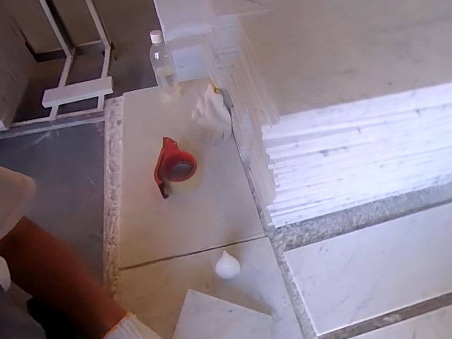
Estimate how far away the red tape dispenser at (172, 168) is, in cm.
71.6
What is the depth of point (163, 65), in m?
0.868
